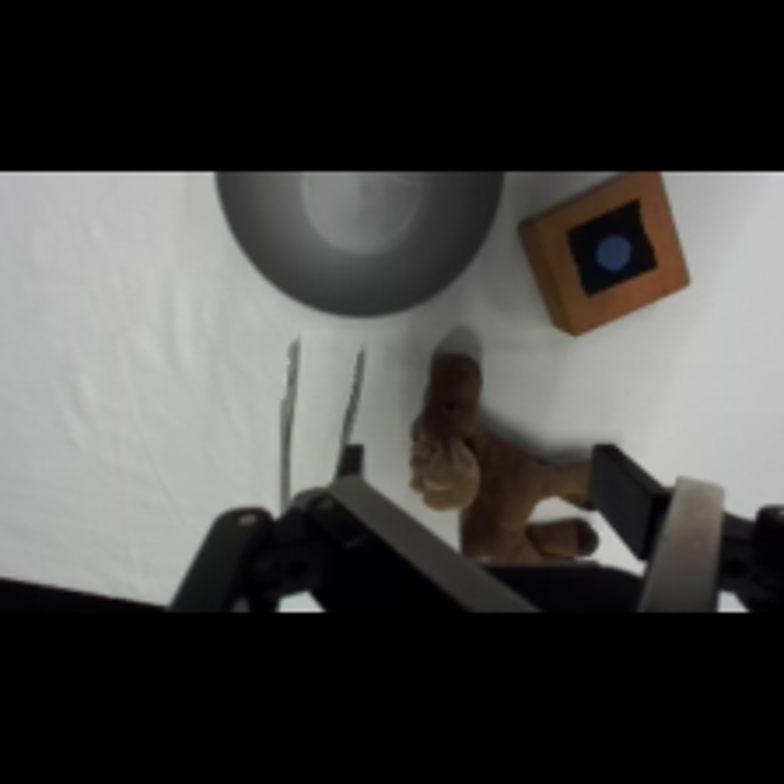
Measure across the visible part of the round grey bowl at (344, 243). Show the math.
True span ~ 15.0 cm
Opposite edges: (243, 245), (477, 245)
Apparent span = 477 - 243 = 234 px
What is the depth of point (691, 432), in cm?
36.4
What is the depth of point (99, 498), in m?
0.39
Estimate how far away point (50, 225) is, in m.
0.32
